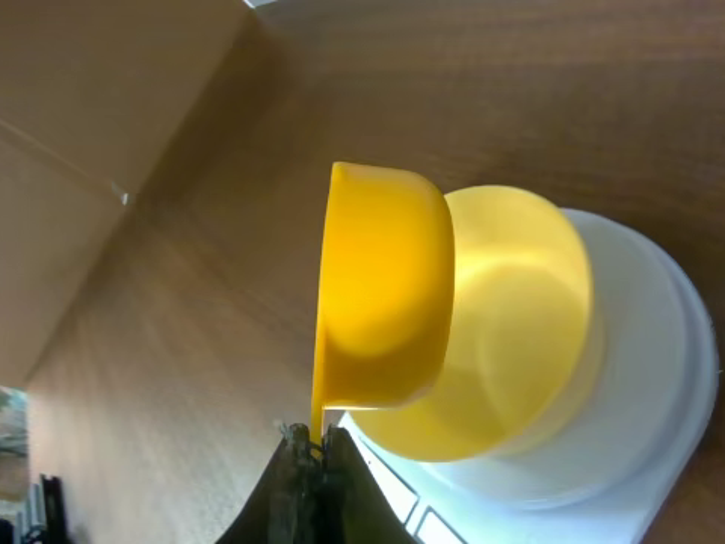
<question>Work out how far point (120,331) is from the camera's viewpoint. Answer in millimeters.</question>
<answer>The camera is 641 millimeters from point (120,331).</answer>
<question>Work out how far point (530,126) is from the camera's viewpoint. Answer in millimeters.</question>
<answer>The camera is 335 millimeters from point (530,126).</answer>
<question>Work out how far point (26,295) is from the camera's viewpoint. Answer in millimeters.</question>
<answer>The camera is 803 millimeters from point (26,295).</answer>
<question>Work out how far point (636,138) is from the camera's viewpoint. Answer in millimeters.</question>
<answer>The camera is 281 millimeters from point (636,138).</answer>
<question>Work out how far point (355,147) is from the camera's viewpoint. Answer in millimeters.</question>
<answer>The camera is 460 millimeters from point (355,147).</answer>
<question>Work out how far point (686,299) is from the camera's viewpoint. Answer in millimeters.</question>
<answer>The camera is 202 millimeters from point (686,299).</answer>
